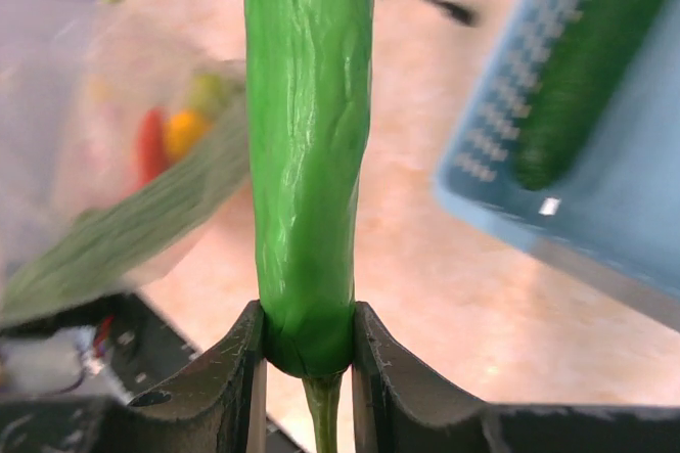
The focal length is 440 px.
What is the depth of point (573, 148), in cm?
25.0
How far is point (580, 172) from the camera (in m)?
0.276
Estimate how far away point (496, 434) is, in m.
0.034
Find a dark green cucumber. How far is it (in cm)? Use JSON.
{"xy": [595, 48], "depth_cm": 24.3}
